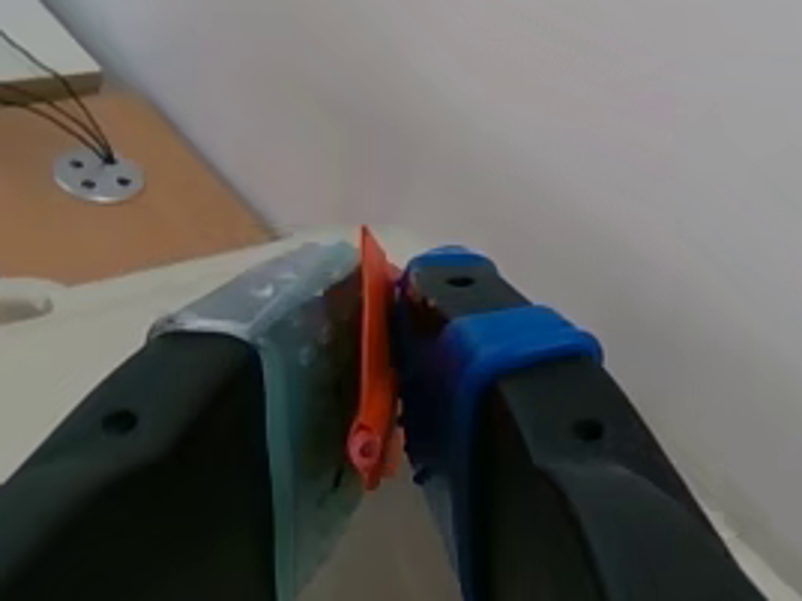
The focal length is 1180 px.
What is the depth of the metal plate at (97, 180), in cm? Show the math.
Actual size: about 7.3 cm
Edge pixels: (54, 167), (141, 189)
Size in the image = sqrt((141 - 54)^2 + (189 - 167)^2) = 90 px
Depth = focal length * actual size / size in the image = 1180 * 7.3 / 90 = 95.7 cm
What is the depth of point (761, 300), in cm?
68.5
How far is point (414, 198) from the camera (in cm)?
87.1
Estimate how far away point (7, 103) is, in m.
1.03
